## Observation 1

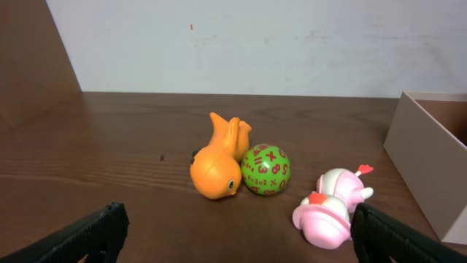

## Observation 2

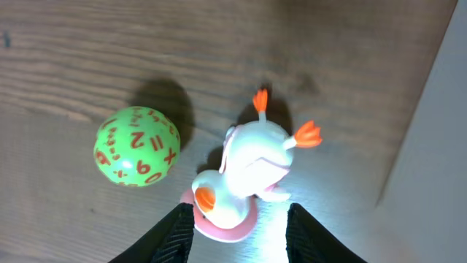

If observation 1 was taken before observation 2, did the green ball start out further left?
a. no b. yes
a. no

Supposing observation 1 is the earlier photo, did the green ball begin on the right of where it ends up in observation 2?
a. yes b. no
a. yes

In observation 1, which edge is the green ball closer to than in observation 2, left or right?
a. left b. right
b. right

